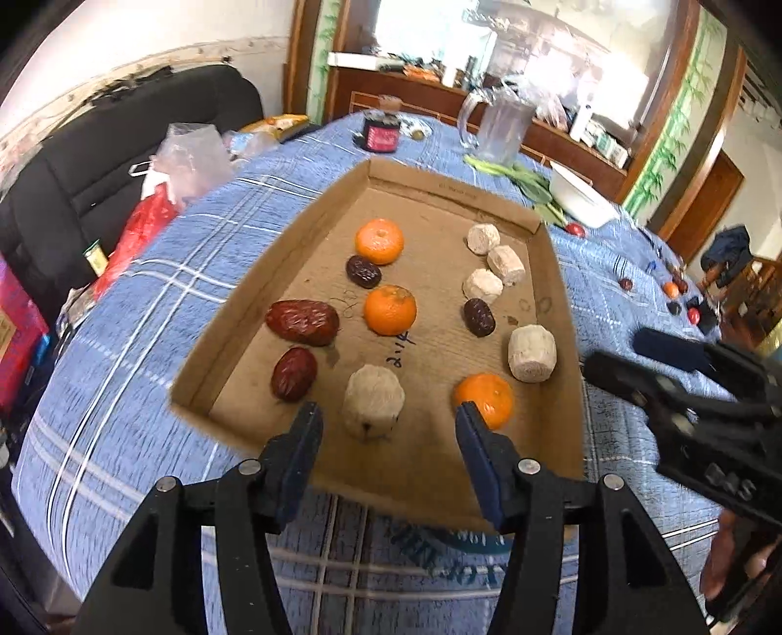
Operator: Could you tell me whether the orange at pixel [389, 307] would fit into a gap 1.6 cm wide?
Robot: No.
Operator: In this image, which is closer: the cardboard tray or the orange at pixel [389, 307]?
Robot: cardboard tray
